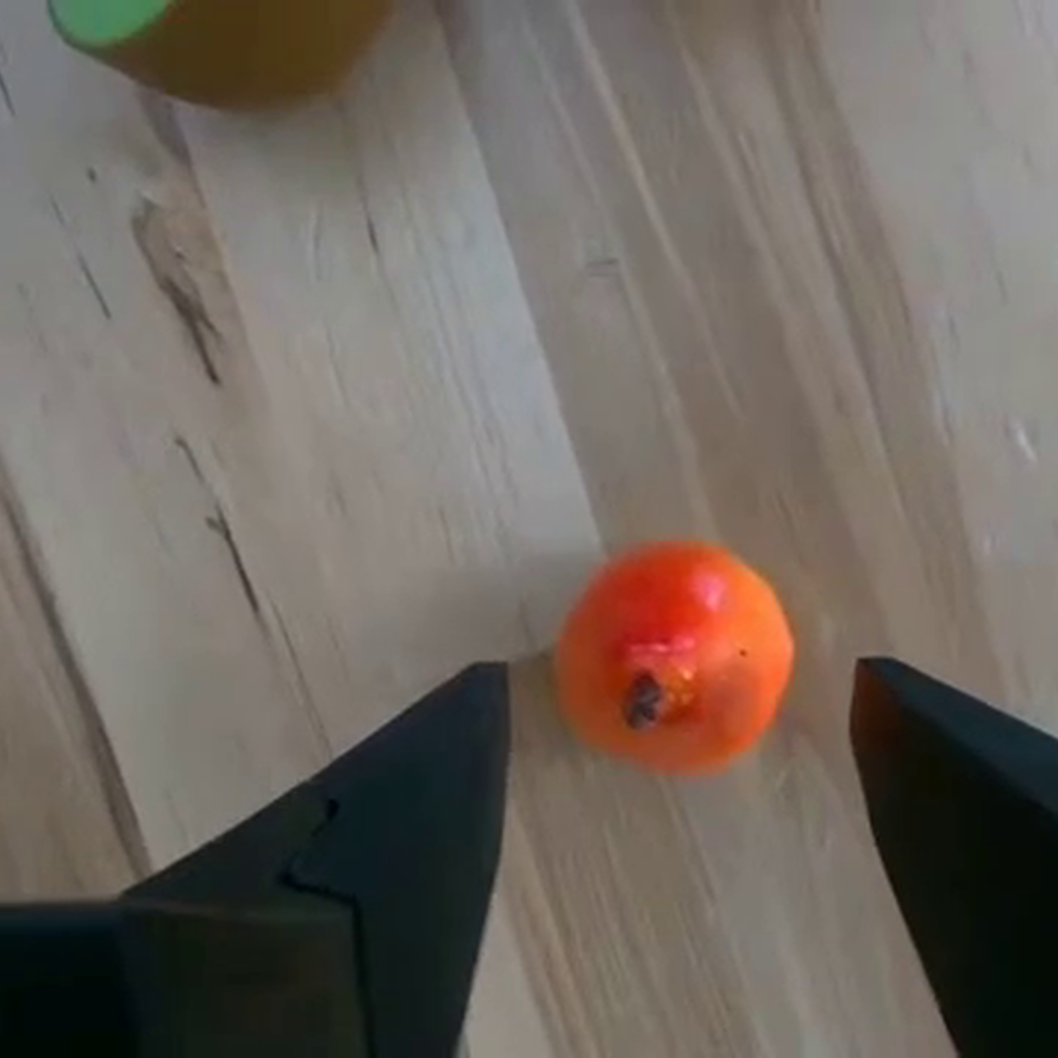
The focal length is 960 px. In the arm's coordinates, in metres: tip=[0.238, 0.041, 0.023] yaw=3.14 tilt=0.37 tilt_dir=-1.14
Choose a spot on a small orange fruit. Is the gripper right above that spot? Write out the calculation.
Small orange fruit: pixel (677, 650)
Going straight down, the gripper lands at: (702, 678)
Gap right in the picture ≈ -0.003 m
Gap up in the picture ≈ 0.004 m
Picture right, in the arm's axes = (cos(yaw), sin(yaw)) = (cos(3.14), sin(3.14)) = (-1.000, 0.002)
Picture up, in the arm's axes = (-sin(yaw), cos(yaw)) = (-0.002, -1.000)
Move = gap right · picture right + gap up · picture up = -0.003 · (-1.000, 0.002) + 0.004 · (-0.002, -1.000) = (0.003, -0.004) m
Goal = tip + move = (0.238, 0.041) + (0.003, -0.004) = (0.241, 0.037) m
Distance to move = √(0.003² + (-0.004)²) = 0.005 m
Lined up (within 0.02 m)? 0.005 < 0.02, so yes
